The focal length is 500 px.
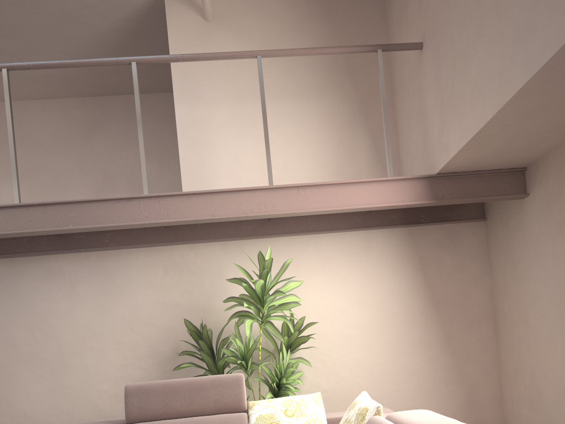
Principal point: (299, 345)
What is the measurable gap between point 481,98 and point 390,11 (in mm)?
2081

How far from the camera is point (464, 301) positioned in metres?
4.37

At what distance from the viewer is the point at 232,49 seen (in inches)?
171

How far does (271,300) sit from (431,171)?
4.98ft

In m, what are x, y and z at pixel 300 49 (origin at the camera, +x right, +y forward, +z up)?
(0.01, 3.56, 2.11)

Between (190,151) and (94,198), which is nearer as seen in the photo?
(94,198)

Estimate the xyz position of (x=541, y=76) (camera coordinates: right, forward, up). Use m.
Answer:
(1.13, 2.33, 1.25)

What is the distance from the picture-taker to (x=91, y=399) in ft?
13.6

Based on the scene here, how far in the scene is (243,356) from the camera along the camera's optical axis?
11.6 feet

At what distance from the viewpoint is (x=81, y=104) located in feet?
19.4

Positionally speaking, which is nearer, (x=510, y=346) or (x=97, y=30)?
(x=510, y=346)

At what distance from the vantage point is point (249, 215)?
11.5ft

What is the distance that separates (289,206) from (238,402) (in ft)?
4.69

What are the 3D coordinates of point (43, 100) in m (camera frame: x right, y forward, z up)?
(-3.02, 5.89, 2.88)

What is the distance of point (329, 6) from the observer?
4401 mm

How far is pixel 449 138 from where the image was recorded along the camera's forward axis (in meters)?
3.31

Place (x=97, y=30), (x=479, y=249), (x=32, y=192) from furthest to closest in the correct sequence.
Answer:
(x=32, y=192), (x=97, y=30), (x=479, y=249)

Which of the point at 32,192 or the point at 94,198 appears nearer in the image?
the point at 94,198

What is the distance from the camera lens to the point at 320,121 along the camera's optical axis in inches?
173

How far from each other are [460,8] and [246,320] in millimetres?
2327

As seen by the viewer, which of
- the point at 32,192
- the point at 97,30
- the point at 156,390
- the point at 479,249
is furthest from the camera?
the point at 32,192

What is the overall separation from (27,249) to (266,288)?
6.78 ft

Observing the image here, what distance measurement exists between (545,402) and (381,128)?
2.68 meters
